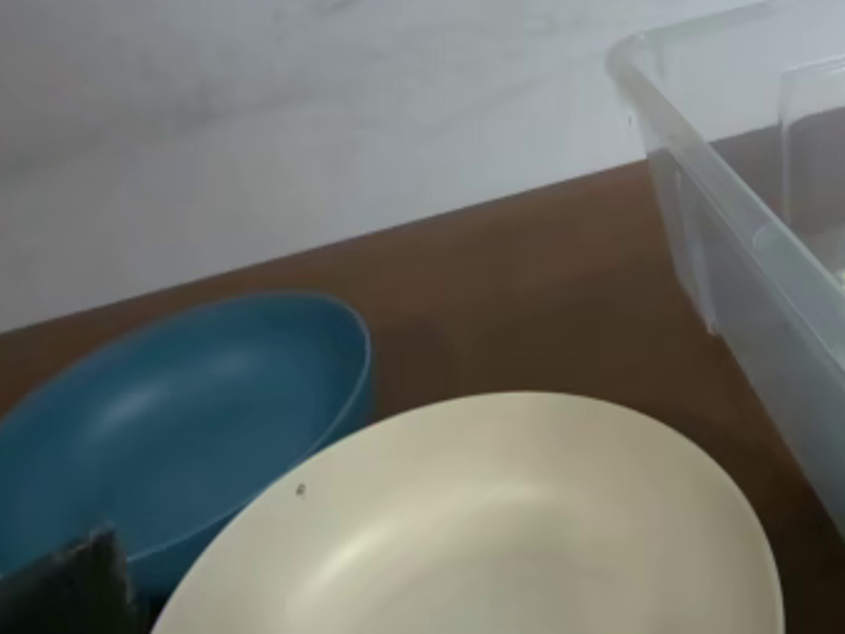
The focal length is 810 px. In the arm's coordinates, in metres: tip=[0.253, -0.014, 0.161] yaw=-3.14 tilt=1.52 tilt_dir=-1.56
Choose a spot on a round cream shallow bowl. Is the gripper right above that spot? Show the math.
Round cream shallow bowl: at (500, 570)
Where the gripper would land: below the image
Error right in the image ≈ -0.048 m
Error up in the image ≈ 0.152 m
Image right, in the arm's axes = (cos(yaw), sin(yaw)) = (cos(-3.14), sin(-3.14)) = (-1.000, -0.002)
Image up, in the arm's axes = (-sin(yaw), cos(yaw)) = (0.002, -1.000)
Move = error right * image right + error up * image up = -0.048 * (-1.000, -0.002) + 0.152 * (0.002, -1.000) = (0.048, -0.152) m
Target = tip + move = (0.253, -0.014) + (0.048, -0.152) = (0.301, -0.166) m
Length of the move = sqrt(0.048^2 + (-0.152)^2) = 0.159 m
Lined up (within 0.02 m)? 0.159 >= 0.02, so no
